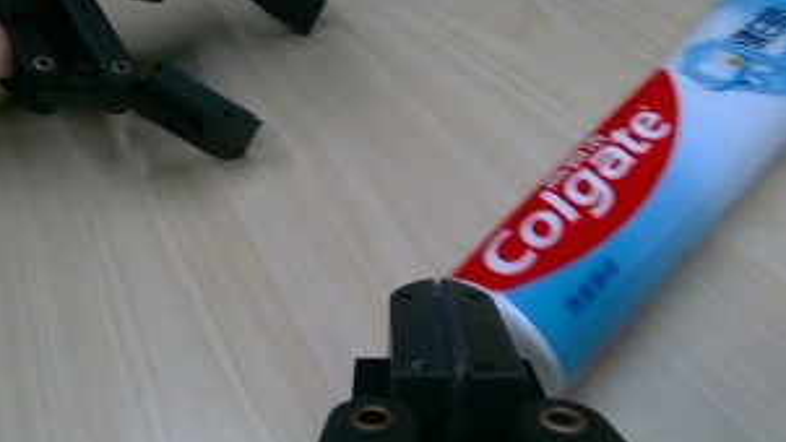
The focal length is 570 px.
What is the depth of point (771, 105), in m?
0.161
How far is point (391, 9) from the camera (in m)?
0.262
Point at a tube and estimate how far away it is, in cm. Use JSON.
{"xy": [636, 178], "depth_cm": 14.0}
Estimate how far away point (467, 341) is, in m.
0.082
